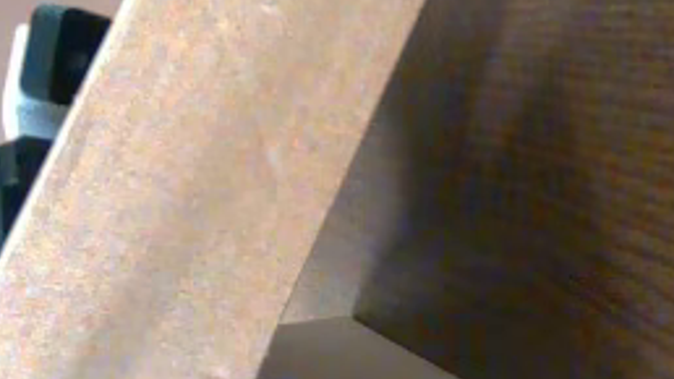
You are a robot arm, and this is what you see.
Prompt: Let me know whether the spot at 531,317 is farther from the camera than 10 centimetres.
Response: yes

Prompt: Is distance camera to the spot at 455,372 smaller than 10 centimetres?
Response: no

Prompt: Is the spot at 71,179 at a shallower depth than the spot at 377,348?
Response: yes

